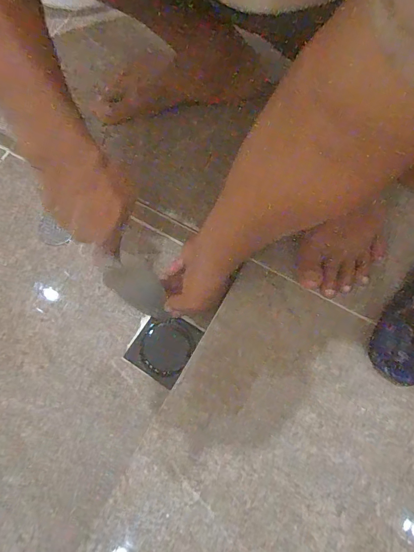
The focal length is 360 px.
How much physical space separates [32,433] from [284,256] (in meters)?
0.435

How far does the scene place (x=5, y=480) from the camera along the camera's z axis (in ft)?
1.666

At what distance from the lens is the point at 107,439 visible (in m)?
0.518

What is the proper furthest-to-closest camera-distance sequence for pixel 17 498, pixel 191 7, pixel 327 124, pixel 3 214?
1. pixel 3 214
2. pixel 17 498
3. pixel 327 124
4. pixel 191 7

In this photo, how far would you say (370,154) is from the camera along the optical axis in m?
0.440

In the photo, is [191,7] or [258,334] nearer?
[191,7]

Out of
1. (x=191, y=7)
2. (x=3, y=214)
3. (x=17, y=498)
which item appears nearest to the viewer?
(x=191, y=7)

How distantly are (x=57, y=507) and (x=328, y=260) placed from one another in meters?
0.491

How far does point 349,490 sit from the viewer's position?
0.408m

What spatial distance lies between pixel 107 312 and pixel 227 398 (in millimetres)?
242

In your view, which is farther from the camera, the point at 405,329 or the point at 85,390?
the point at 85,390

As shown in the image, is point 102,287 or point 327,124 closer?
point 327,124

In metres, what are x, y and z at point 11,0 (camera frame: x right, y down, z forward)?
(-0.166, -0.234, 0.310)

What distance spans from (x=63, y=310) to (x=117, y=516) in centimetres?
30.1

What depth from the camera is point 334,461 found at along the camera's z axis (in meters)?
0.418

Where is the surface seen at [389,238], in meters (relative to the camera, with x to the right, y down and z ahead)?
(0.235, -0.048, 0.470)

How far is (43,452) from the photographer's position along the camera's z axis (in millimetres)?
513

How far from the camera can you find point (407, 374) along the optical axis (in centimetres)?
41.4

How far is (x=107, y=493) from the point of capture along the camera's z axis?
496 millimetres

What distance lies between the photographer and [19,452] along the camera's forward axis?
517 millimetres

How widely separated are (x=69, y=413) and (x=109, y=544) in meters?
0.183

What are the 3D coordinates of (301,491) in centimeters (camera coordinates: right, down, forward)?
(10.7, 24.2, 41.0)

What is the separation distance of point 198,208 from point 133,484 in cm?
36.0
